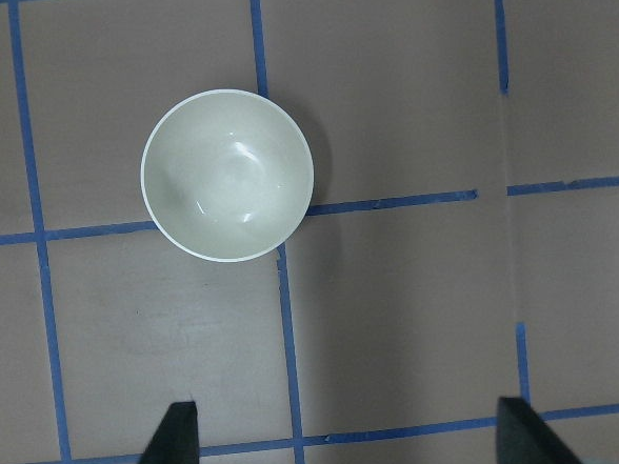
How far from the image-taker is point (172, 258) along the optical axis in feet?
1.63

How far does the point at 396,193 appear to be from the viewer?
0.50m

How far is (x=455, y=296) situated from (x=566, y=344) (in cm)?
12.9

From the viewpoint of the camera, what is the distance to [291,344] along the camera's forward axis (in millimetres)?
502

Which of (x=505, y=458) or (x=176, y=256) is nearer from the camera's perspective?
(x=505, y=458)

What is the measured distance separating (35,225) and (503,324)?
488mm

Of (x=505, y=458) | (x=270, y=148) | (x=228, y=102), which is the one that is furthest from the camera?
(x=270, y=148)

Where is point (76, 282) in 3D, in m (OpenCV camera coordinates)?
(-0.237, 0.051, 0.494)

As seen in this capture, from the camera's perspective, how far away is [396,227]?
49.9 centimetres

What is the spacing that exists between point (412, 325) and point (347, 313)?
6.8cm

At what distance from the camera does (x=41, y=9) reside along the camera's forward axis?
18.89 inches

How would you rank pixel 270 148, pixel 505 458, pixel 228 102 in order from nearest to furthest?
pixel 505 458 < pixel 228 102 < pixel 270 148

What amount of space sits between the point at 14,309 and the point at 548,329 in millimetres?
549

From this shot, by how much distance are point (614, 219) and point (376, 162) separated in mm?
252

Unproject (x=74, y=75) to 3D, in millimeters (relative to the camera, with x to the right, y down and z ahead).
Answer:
(-234, -156, 484)

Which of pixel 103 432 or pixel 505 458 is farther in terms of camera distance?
pixel 103 432

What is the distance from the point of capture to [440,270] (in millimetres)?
502

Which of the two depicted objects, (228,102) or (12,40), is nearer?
(228,102)

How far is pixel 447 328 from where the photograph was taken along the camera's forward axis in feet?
1.66

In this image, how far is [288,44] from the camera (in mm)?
489

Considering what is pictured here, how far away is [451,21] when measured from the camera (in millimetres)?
490

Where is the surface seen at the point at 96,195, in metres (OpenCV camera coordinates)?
(-0.215, -0.037, 0.491)

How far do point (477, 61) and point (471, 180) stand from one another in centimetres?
11.9
